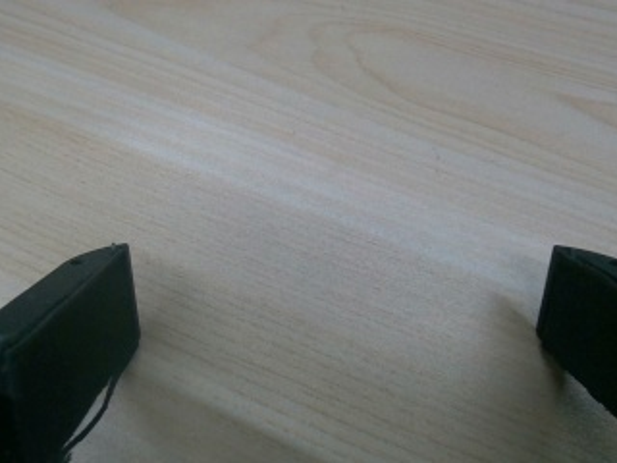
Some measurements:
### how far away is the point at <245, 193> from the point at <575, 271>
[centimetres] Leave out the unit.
8

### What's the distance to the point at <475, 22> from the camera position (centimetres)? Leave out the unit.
15

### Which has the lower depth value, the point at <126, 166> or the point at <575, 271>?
point at <575, 271>

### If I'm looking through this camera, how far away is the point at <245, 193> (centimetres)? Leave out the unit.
11

